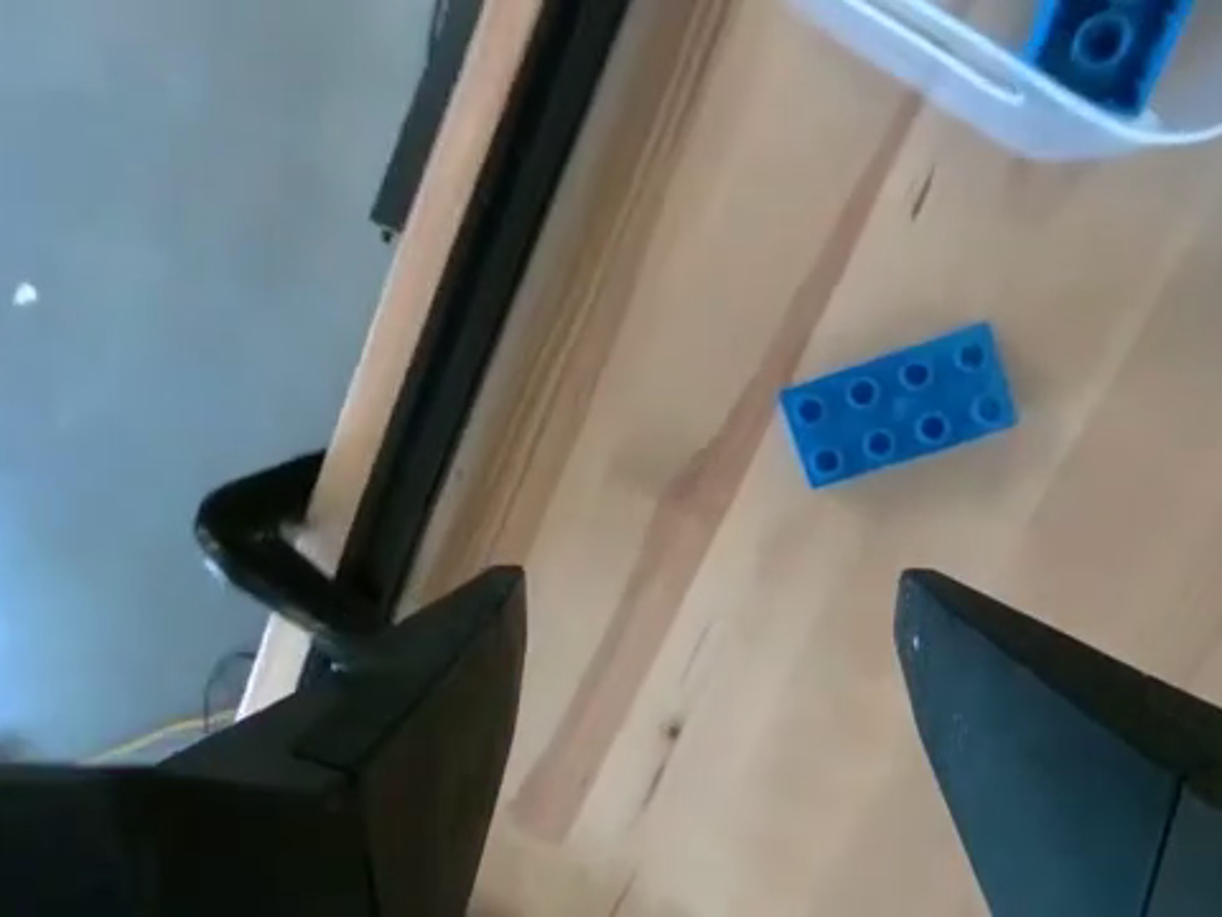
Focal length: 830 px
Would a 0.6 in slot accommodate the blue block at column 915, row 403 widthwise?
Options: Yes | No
No
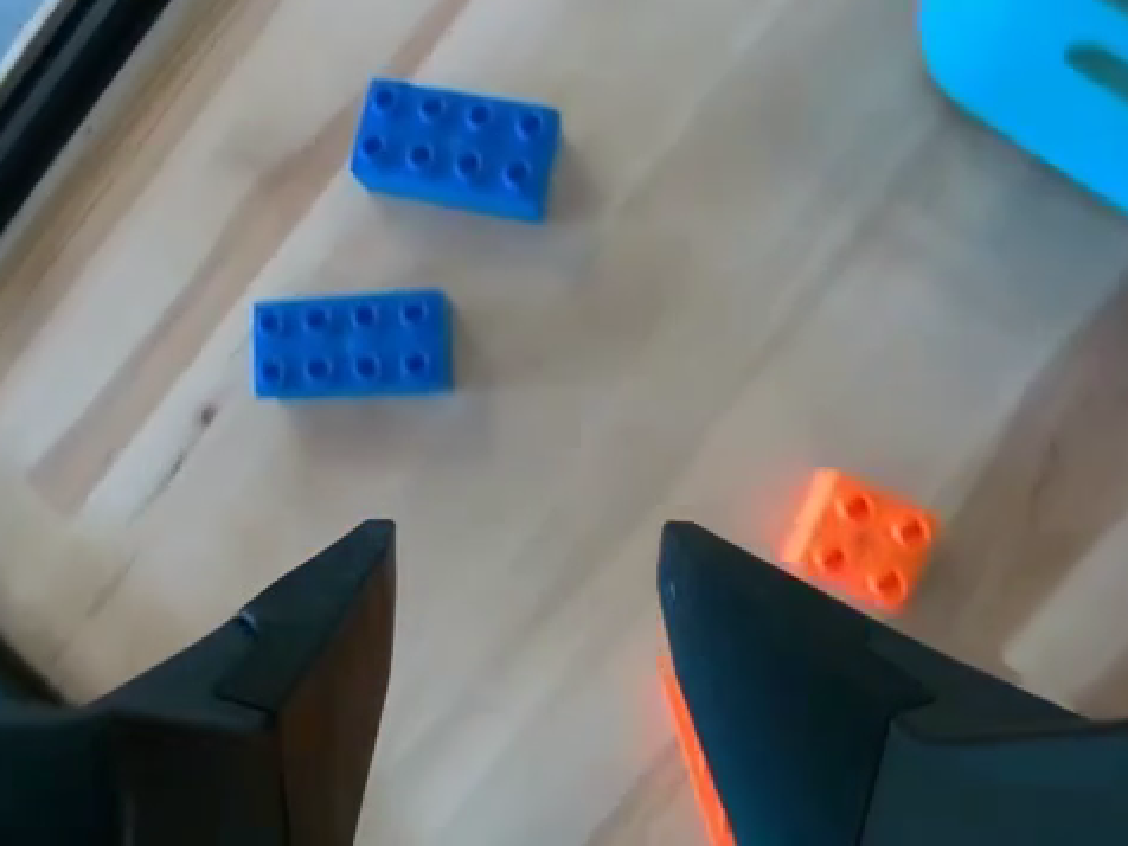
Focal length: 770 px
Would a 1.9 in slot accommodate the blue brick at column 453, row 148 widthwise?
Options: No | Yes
Yes
